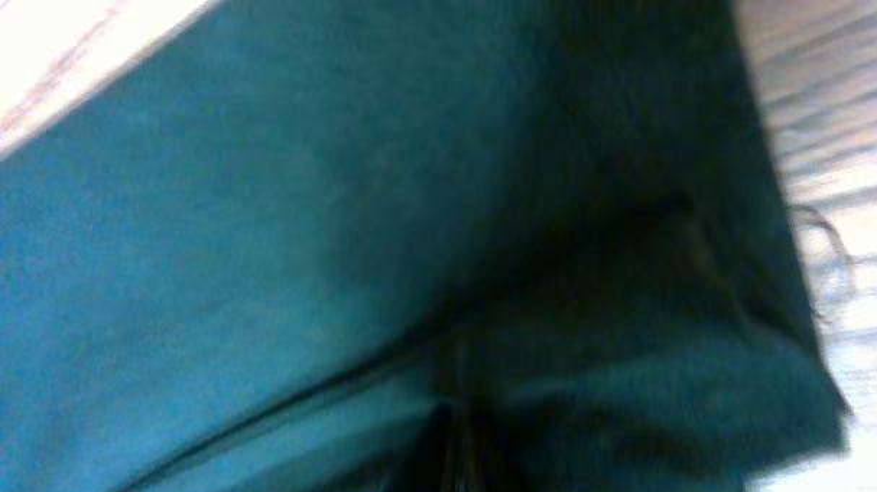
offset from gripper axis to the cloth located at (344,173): left: 2.1 cm; up: 4.9 cm
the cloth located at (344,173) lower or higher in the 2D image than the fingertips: higher
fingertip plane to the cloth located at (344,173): 1.3 cm
